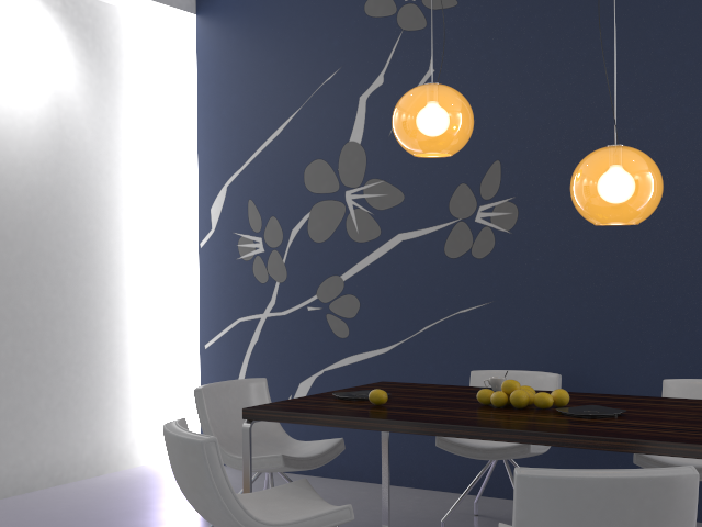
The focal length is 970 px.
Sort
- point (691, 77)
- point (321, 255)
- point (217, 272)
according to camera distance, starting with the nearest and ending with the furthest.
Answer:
point (691, 77)
point (321, 255)
point (217, 272)

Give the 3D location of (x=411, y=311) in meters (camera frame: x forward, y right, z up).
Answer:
(6.05, 0.38, -0.30)

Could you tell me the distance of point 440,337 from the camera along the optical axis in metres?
5.94

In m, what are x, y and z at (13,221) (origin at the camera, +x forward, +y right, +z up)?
(6.09, -2.06, 0.26)

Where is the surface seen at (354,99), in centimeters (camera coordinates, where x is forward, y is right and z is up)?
(629, 3, 106)

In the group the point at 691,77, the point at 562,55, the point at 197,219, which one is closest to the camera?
the point at 691,77

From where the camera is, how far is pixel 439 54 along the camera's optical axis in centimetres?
595

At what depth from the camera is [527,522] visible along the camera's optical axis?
264 cm

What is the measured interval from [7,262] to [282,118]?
198 cm

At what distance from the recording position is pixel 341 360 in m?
6.34

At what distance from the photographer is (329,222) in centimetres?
640

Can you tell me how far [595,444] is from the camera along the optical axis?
325cm

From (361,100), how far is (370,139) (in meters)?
0.27

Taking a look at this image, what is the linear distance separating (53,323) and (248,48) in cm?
226

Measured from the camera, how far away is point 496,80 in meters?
5.74

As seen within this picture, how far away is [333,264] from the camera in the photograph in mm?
6378

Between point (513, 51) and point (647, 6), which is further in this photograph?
point (513, 51)

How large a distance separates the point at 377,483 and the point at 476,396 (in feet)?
6.70

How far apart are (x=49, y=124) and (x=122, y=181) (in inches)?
27.0

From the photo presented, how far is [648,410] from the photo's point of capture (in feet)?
12.6

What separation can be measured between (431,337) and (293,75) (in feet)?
6.62

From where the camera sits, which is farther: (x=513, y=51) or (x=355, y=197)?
(x=355, y=197)

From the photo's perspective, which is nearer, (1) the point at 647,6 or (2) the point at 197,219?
(1) the point at 647,6
